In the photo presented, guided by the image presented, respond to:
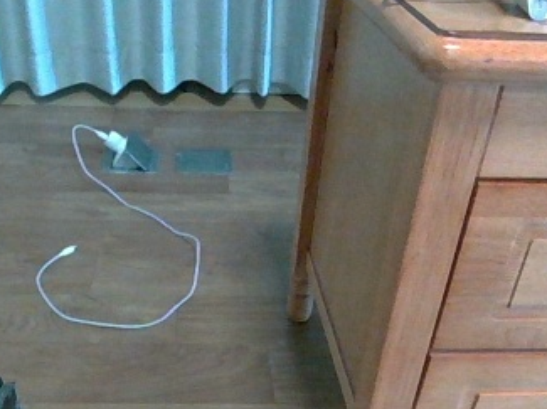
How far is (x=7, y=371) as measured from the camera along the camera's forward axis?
855 mm

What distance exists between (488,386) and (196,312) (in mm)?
530

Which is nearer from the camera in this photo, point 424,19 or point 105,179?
point 424,19

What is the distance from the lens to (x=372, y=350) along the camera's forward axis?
549 millimetres

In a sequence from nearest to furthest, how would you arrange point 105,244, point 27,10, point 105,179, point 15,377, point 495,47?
point 495,47 < point 15,377 < point 105,244 < point 105,179 < point 27,10

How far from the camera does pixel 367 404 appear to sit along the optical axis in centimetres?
57.0

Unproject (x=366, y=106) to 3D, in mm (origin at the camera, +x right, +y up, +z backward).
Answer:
(78, 82, -595)

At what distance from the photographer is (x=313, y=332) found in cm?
97.2

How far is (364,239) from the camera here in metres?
0.60

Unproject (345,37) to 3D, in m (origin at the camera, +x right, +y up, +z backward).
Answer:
(0.070, 0.163, -0.693)

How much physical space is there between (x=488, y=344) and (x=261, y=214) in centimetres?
78.7

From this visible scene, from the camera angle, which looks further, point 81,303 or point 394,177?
point 81,303

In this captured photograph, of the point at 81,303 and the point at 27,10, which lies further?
the point at 27,10

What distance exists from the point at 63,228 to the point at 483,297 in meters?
0.88

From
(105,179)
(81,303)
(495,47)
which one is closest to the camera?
(495,47)

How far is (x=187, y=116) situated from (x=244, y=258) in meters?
0.71

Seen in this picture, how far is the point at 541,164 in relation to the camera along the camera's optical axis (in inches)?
17.94

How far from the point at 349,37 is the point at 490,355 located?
1.072 ft

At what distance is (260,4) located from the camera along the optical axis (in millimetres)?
1769

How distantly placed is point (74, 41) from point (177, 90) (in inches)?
11.72

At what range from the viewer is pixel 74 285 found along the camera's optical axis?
3.408 feet

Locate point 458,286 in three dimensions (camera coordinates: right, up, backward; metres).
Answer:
(0.135, -0.061, -0.499)

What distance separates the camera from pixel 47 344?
0.91 metres
